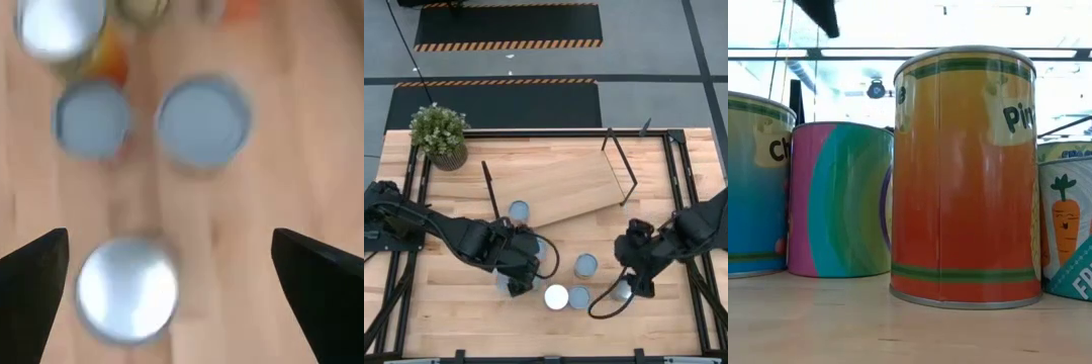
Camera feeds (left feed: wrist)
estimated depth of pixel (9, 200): 29.5 centimeters
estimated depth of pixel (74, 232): 29.3 centimeters
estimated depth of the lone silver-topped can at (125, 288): 19.5 centimeters
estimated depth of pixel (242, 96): 22.9 centimeters
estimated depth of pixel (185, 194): 29.6 centimeters
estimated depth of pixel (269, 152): 30.0 centimeters
